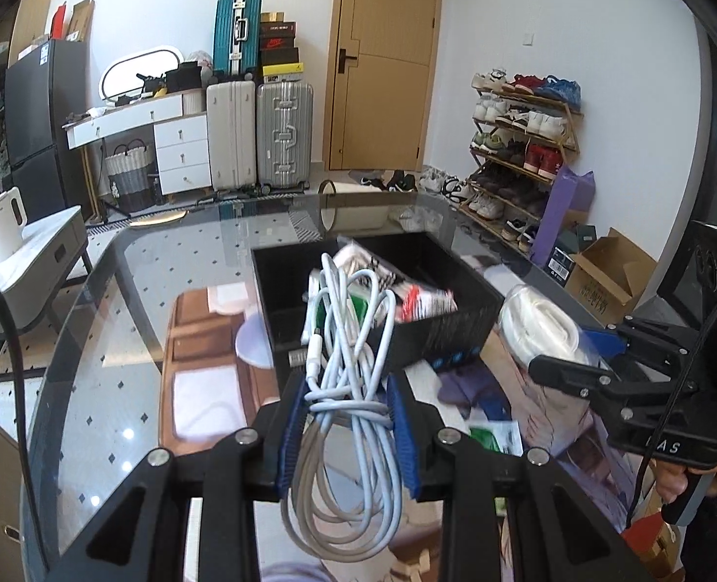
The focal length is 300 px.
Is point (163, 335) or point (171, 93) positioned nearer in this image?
point (163, 335)

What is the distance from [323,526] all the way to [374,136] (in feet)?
8.654

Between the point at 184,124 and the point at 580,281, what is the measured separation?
2.279 meters

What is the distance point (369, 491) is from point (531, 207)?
1.693 meters

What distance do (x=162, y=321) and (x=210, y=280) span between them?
3.41 inches

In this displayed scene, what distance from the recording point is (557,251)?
121.9 centimetres

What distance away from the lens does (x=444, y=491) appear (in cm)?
6.5

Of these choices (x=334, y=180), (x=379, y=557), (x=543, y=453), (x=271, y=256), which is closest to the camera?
(x=543, y=453)

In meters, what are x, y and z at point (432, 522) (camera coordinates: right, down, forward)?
(0.048, 0.144, 0.142)

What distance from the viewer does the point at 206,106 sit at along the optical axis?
4.573 feet

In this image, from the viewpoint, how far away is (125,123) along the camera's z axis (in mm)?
1171

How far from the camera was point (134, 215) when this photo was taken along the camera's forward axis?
5.094 ft

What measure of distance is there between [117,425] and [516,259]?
558mm

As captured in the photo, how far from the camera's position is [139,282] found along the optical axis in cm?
31.4

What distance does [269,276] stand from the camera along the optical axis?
0.252 m

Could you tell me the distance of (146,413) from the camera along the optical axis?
177 mm

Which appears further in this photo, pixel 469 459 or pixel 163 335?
pixel 163 335

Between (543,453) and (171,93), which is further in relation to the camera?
(171,93)

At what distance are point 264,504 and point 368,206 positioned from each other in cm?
57.0

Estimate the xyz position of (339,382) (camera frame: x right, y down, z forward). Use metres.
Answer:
(-0.007, 0.034, 0.107)

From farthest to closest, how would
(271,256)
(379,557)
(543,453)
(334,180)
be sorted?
(334,180) → (271,256) → (379,557) → (543,453)

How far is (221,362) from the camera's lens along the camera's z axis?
229mm

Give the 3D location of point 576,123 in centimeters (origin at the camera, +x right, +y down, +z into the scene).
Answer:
(119.8, -92.9, 112.5)
